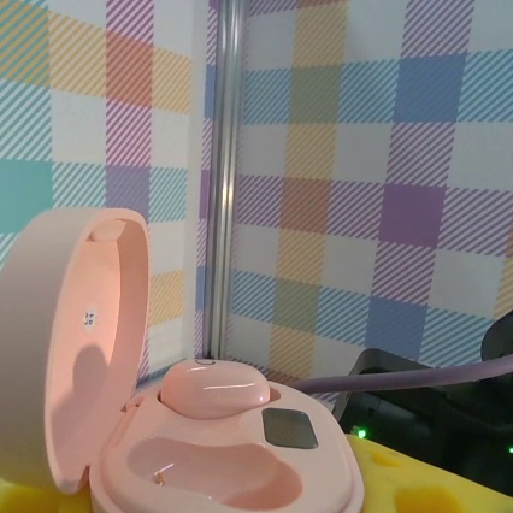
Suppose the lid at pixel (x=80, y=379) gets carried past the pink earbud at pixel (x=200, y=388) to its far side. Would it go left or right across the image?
right
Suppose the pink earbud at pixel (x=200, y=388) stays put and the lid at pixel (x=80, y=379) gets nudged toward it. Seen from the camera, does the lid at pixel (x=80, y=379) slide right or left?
right
